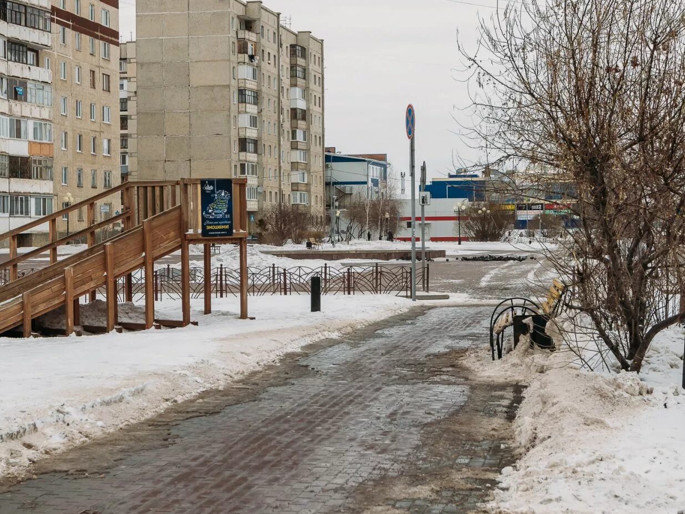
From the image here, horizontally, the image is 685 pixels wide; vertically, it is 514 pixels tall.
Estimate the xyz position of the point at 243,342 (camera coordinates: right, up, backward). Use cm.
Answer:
(-144, -125, -1482)

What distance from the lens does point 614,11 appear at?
33.1 ft

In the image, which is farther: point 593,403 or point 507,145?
point 507,145

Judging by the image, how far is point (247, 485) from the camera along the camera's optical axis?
719cm

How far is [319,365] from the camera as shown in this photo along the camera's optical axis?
44.4 ft

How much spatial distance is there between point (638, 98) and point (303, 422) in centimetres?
457

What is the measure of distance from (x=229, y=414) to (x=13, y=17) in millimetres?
58956

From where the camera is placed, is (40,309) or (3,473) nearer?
(3,473)

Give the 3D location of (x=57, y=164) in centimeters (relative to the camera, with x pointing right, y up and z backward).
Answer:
(-1948, 635, -6957)

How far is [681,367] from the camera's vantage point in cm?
1034

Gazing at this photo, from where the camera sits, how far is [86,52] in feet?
241

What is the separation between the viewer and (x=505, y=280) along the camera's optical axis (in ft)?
114

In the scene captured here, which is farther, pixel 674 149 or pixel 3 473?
pixel 674 149

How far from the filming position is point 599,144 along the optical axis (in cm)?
981

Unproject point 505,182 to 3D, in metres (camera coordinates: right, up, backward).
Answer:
(1.73, 0.79, -10.68)

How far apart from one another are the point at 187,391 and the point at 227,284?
14.5 m

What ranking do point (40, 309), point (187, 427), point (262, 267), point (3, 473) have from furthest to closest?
point (262, 267) > point (40, 309) > point (187, 427) > point (3, 473)

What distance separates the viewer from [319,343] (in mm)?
16071

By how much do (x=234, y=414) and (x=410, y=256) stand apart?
40.8m

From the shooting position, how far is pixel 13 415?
892cm

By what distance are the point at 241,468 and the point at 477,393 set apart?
13.7ft

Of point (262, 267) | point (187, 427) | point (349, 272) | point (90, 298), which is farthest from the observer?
point (262, 267)

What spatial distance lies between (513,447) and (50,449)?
3811 mm
